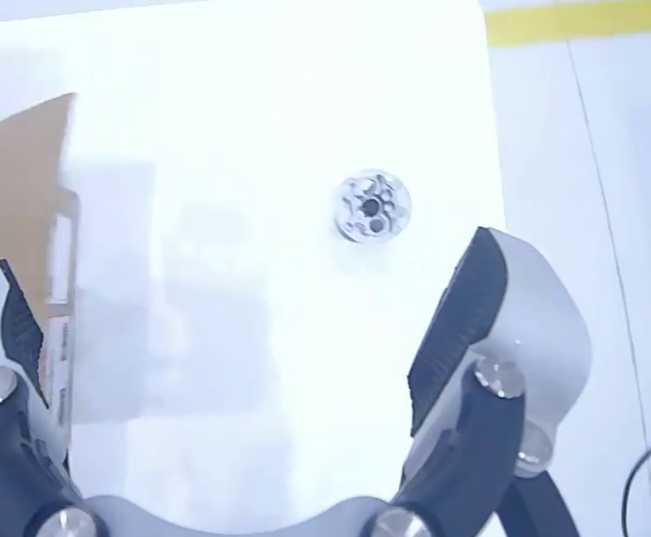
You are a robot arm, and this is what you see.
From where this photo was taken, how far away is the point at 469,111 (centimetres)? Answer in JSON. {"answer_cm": 42.0}
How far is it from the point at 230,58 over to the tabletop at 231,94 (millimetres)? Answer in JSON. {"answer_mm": 36}
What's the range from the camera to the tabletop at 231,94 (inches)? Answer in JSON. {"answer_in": 15.8}
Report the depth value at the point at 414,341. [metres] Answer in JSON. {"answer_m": 0.409}
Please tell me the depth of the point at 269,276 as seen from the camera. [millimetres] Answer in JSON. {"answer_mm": 401}
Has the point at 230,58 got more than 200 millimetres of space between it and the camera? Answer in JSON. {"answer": true}
